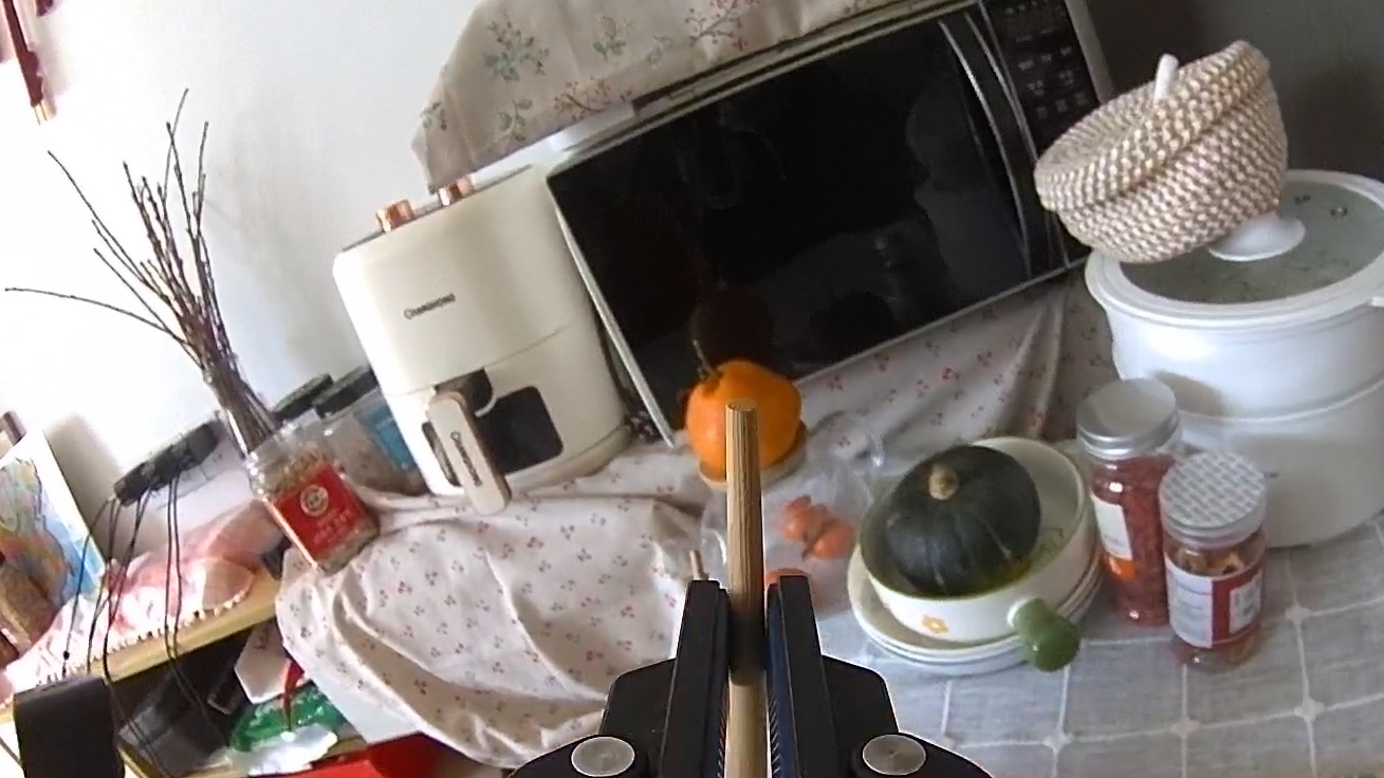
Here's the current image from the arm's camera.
Prompt: Measuring sideways from the dark green squash, which edge of the frame, right or left, could a ruler reach only in the longest distance?
Response: left

Prompt: Which way should the dark green squash slide to reach the nearer side edge of the photo, left or right?
Response: right

